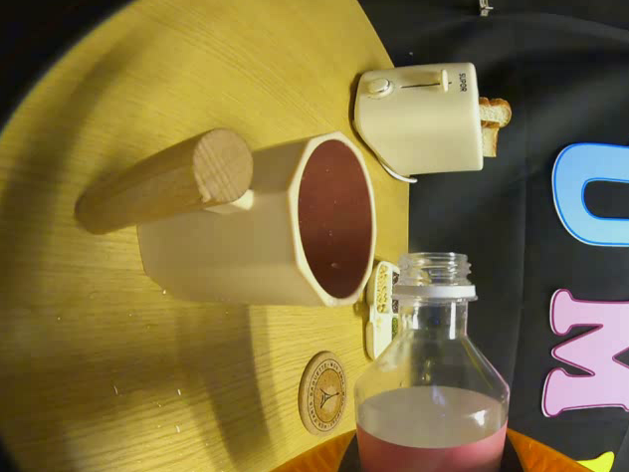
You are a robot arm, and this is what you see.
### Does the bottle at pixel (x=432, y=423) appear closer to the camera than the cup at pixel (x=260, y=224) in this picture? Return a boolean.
true

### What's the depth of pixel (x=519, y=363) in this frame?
Looking through the camera, pixel (x=519, y=363) is about 22 inches away.

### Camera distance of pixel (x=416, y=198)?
Seen from the camera, pixel (x=416, y=198) lies at a depth of 29 inches.

